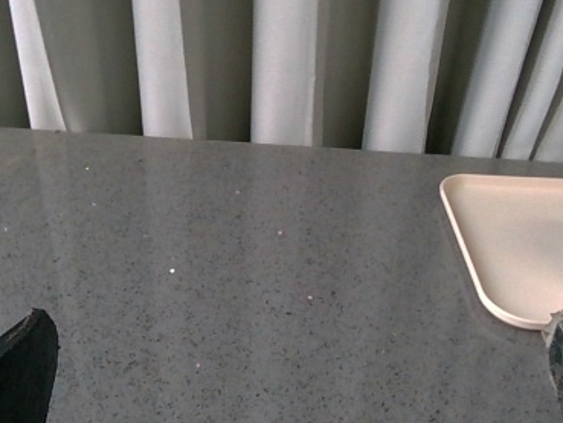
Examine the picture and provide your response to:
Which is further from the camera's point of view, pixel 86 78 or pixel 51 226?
pixel 86 78

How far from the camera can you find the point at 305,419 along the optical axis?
1.236 feet

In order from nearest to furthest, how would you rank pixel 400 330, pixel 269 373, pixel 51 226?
pixel 269 373
pixel 400 330
pixel 51 226

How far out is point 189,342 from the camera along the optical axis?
16.83 inches

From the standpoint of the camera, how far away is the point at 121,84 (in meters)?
0.71

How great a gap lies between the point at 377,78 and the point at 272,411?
1.364 ft

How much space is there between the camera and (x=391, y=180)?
646 mm

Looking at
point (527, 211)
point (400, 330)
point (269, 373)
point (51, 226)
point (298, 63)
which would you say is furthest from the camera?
point (298, 63)

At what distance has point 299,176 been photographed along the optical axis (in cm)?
64.5

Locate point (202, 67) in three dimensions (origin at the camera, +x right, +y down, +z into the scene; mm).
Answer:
(-88, -158, 666)

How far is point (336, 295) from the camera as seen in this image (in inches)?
18.92

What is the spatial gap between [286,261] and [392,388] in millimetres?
151

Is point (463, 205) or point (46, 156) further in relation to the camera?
point (46, 156)

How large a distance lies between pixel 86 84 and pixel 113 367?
399 millimetres

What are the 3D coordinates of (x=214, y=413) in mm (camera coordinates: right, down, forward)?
(-42, 125, 377)

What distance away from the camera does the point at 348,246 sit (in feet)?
1.76

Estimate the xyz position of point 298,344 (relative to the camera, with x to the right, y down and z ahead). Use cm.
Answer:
(1.1, 9.3, 43.2)

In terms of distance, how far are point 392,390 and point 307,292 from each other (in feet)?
0.36

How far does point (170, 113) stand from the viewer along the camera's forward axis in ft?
2.27

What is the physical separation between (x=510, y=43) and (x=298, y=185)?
25.9cm

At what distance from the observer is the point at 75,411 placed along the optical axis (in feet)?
1.22

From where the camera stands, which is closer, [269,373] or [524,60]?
[269,373]
